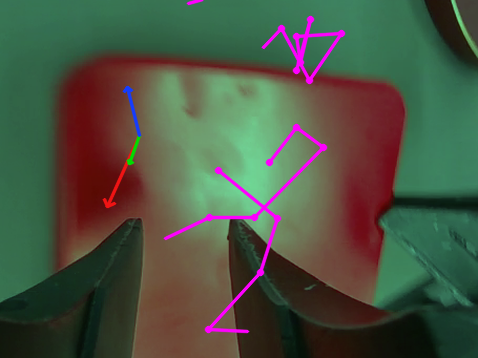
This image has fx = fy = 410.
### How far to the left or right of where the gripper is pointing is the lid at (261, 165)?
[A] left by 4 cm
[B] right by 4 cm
[B]

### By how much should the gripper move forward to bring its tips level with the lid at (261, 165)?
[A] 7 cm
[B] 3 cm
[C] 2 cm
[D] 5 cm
[D]

